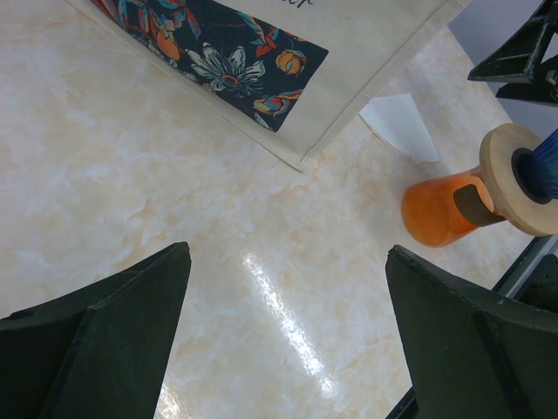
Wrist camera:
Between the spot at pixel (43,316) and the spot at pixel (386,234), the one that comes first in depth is the spot at pixel (43,316).
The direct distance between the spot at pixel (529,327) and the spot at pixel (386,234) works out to 0.372 m.
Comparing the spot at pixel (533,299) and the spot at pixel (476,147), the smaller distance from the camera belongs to the spot at pixel (533,299).
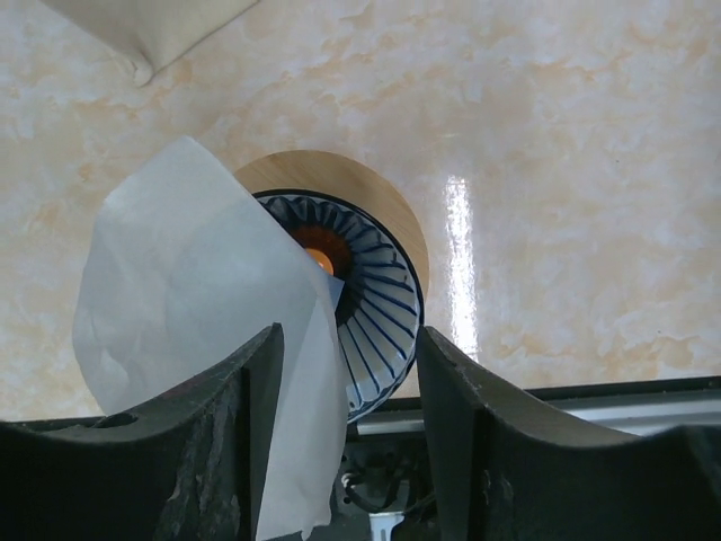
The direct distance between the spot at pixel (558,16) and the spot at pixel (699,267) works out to 0.227 m.
